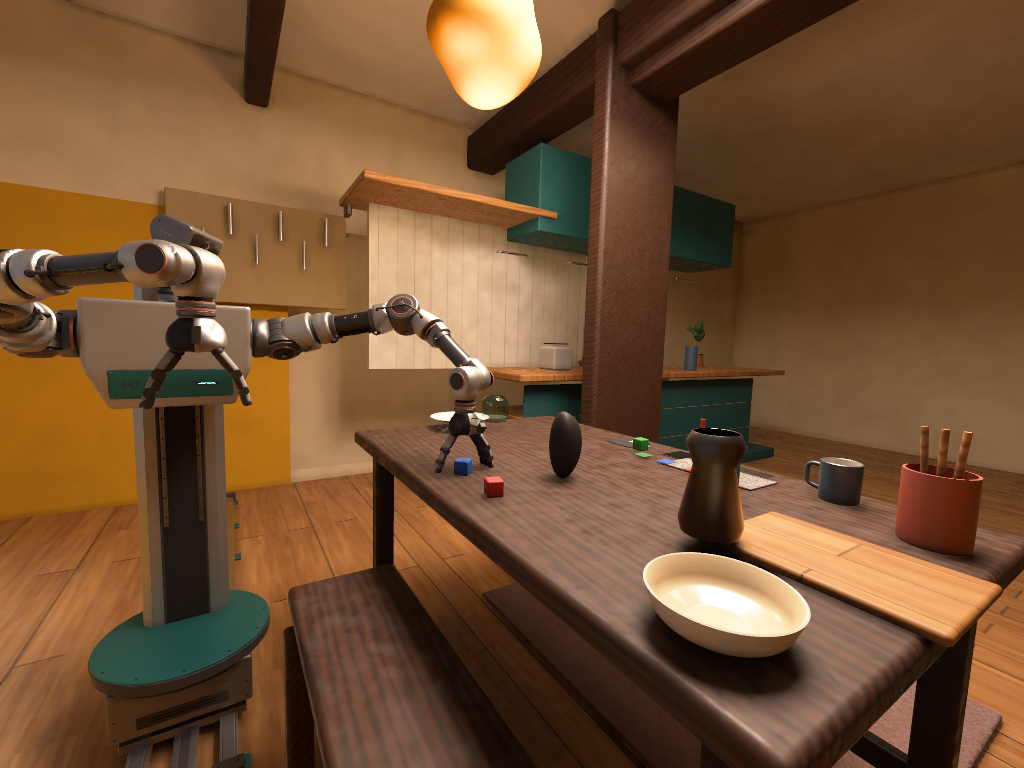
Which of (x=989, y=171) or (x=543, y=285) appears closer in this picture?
(x=543, y=285)

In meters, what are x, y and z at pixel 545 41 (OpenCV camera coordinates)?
(0.210, -2.148, 2.803)

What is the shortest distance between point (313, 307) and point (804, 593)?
3412mm

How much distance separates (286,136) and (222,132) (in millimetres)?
396

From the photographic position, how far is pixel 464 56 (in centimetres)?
192.5

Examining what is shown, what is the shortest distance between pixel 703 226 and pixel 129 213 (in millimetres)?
4472

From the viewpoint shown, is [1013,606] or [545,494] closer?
[545,494]

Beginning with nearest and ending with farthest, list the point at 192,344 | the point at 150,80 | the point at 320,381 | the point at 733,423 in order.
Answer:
the point at 192,344 → the point at 150,80 → the point at 320,381 → the point at 733,423

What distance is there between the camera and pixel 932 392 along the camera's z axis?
4.910 metres

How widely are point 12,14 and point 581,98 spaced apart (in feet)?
10.571

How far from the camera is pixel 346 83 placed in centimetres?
333.2

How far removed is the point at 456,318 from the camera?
3.452 m

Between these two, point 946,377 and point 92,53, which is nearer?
point 92,53

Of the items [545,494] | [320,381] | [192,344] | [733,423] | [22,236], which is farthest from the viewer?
[733,423]

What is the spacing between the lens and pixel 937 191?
190.34 inches

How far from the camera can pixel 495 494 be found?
3.355 feet

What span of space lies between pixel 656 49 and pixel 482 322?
79.70 inches

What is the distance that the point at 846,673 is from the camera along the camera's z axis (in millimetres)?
499

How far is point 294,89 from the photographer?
10.558ft

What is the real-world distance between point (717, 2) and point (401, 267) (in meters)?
2.255

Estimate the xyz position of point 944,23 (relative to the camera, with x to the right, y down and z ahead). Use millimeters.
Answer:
(2470, -2058, 2552)

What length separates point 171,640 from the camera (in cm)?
129.2

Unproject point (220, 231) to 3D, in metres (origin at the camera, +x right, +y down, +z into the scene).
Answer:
(-1.952, -1.021, 2.992)
